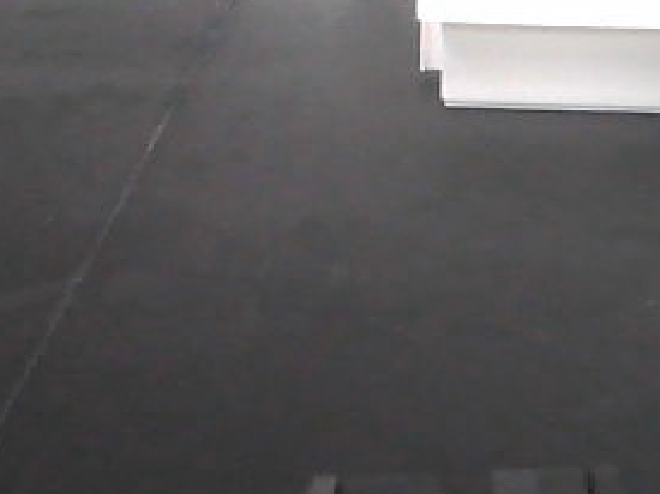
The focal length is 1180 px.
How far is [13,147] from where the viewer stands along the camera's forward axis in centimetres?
56.9

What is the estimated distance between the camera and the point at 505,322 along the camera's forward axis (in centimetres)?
42.5

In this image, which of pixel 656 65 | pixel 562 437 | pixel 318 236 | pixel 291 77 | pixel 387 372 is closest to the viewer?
pixel 562 437

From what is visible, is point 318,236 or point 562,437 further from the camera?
point 318,236

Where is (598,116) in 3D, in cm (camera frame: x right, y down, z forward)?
(13.4, -6.5, 58.3)

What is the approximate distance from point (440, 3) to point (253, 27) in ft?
0.59

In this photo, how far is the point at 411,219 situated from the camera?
49.4 centimetres

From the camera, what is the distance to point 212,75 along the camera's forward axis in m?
0.64

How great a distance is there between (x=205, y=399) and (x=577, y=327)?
13.3 centimetres

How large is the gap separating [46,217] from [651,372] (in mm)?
257

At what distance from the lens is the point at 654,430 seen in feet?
1.21

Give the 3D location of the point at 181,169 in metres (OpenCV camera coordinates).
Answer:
(-0.065, -0.035, 0.543)

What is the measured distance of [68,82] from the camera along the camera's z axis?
638 millimetres

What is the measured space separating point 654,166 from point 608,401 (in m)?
0.18

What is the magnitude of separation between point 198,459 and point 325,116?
261 millimetres

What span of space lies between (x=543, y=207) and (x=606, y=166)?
0.05 meters

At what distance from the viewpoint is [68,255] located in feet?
1.57

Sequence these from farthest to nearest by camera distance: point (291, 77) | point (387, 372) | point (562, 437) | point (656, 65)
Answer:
point (291, 77), point (656, 65), point (387, 372), point (562, 437)

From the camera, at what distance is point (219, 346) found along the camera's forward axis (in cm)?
41.9

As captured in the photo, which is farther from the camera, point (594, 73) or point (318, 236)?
point (594, 73)

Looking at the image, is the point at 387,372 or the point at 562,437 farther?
the point at 387,372

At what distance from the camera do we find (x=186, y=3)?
2.456 ft

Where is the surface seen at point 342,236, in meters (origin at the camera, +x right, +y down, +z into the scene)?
(0.005, -0.004, 0.483)
